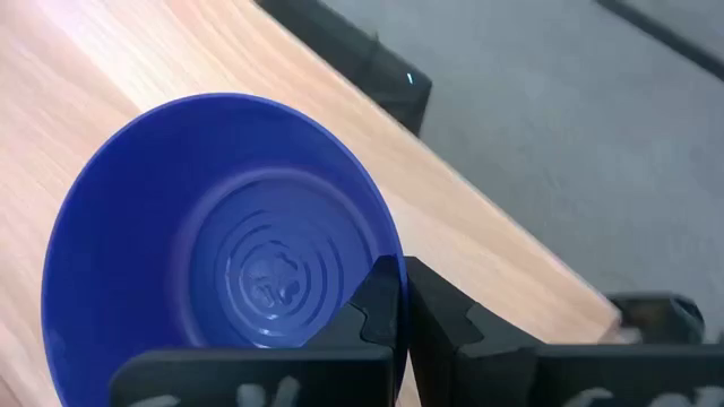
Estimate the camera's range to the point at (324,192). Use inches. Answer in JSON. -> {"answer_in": 5.2}
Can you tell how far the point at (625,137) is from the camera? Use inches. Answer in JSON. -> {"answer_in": 42.2}
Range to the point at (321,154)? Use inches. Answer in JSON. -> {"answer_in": 4.7}
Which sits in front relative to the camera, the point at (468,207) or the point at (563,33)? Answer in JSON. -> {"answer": "point at (468,207)"}
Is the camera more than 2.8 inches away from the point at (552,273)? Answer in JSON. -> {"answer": true}
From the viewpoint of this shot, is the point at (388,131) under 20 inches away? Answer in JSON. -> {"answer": true}
